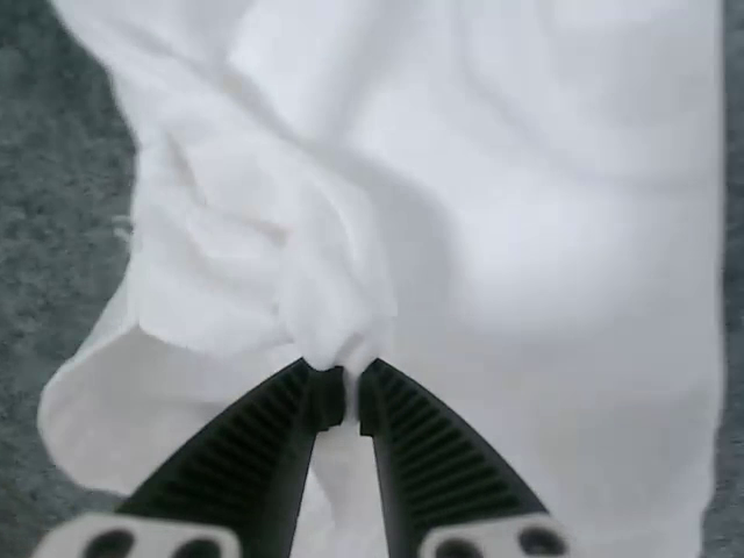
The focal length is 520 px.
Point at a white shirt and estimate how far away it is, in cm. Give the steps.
Location: (523, 174)
Edge pixels: (123, 279), (719, 279)
Size in the image = 719 − 123 = 596 px
Actual size ≈ 16.2 cm
Distance = focal length × actual size / size in the image = 520 × 16.2 / 596 = 14.1 cm
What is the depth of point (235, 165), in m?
0.13
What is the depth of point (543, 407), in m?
0.16
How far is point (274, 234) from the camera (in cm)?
13.8
